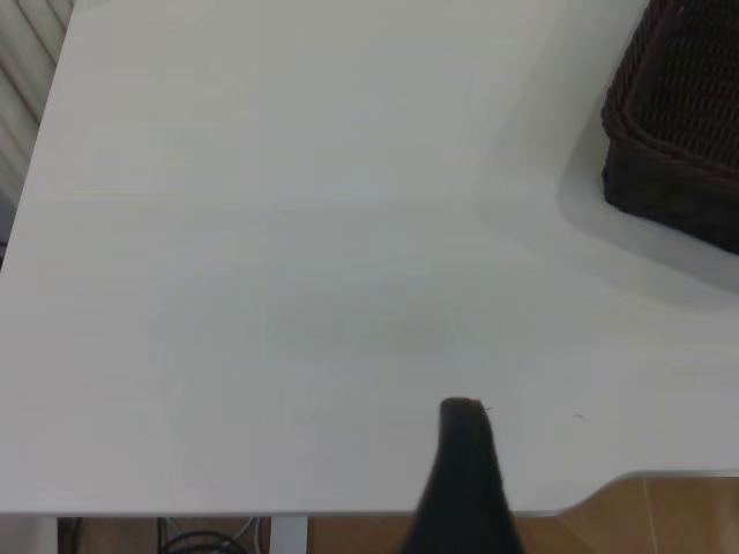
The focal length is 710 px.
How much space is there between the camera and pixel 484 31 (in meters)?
0.636

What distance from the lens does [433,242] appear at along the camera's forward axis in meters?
0.541

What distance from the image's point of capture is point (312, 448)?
1.549 feet

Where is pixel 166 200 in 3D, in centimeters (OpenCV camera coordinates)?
(-16.7, -6.8, 56.4)

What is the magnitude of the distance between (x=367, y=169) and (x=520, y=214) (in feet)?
0.417

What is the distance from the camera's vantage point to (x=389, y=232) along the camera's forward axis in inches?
21.47

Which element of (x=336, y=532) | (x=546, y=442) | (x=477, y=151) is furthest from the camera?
(x=336, y=532)

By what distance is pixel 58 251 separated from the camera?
546 mm

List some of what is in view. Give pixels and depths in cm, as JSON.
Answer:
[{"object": "wooden floor", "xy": [670, 519], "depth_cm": 122.7}]

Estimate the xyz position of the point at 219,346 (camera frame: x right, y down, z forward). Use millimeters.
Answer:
(-113, 44, 507)

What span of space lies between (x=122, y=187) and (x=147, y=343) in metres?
0.141

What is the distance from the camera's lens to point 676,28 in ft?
1.950

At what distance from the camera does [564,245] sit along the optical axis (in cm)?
53.6

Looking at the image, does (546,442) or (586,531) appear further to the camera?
(586,531)

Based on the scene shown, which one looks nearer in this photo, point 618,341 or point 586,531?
point 618,341

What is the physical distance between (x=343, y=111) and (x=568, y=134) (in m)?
0.188

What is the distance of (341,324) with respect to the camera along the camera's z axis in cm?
51.2

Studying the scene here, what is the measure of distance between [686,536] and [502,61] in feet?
3.137
